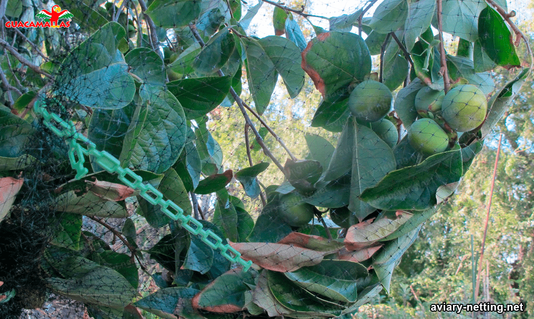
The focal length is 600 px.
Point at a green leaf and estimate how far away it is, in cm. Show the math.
Pixel: (415, 183)
Edges: (369, 203), (461, 162)
Apparent size = √((461 − 369)² + (203 − 162)²) = 101 px
True size ≈ 13.2 cm
Depth = focal length × true size ÷ apparent size = 600 × 13.2 ÷ 101 = 78.4 cm
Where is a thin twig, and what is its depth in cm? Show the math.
Pixel: (487, 218)
Edges: (475, 298), (500, 134)
Apparent size = √((500 − 475)² + (298 − 134)²) = 166 px
True size ≈ 73.2 cm
Depth = focal length × true size ÷ apparent size = 600 × 73.2 ÷ 166 = 264.6 cm
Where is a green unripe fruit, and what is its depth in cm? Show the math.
Pixel: (464, 107)
Edges: (453, 128), (476, 87)
Apparent size = √((476 − 453)² + (128 − 87)²) = 47 px
True size ≈ 6.2 cm
Depth = focal length × true size ÷ apparent size = 600 × 6.2 ÷ 47 = 79.1 cm
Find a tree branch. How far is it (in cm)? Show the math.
Pixel: (242, 109)
Edges: (190, 24), (286, 176)
Apparent size = √((286 − 190)² + (176 − 24)²) = 180 px
True size ≈ 28.8 cm
Depth = focal length × true size ÷ apparent size = 600 × 28.8 ÷ 180 = 96.0 cm
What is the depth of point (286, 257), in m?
0.803
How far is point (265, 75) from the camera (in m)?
0.938
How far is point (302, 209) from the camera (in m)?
0.870
